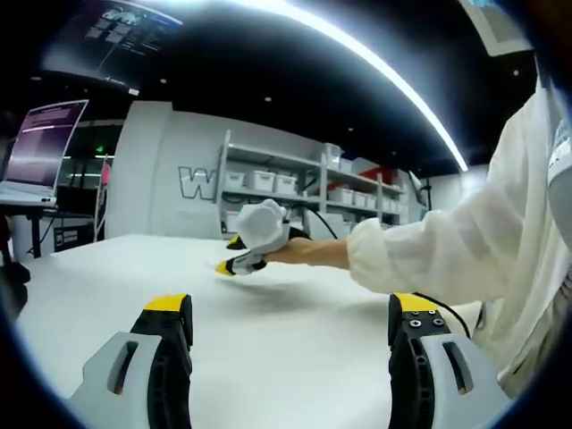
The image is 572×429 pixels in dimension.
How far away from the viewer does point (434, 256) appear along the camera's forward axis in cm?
18.4

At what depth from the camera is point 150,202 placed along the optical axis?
87.04 inches

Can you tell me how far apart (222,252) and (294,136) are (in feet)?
11.549

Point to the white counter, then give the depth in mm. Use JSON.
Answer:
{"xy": [267, 349], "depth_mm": 153}

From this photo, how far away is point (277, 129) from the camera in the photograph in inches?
139.07

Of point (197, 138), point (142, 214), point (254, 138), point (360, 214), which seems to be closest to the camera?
point (142, 214)

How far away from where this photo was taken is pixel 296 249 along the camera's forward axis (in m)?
0.287

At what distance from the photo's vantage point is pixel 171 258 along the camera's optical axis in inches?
18.83

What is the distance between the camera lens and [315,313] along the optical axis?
9.61 inches

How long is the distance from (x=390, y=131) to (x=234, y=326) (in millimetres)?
4239

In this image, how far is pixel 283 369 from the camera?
0.401ft

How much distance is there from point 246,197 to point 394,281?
2997 millimetres

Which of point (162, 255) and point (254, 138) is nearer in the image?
point (162, 255)

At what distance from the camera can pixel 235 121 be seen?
3.116 metres

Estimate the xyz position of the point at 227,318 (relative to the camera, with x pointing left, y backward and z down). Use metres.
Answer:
(0.079, -0.207, 0.132)

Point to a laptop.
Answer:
(36, 156)

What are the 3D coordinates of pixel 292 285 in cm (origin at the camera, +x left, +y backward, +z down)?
(-0.7, -37.5, 14.6)

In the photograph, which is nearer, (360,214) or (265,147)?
(265,147)

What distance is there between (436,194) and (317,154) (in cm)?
402.8
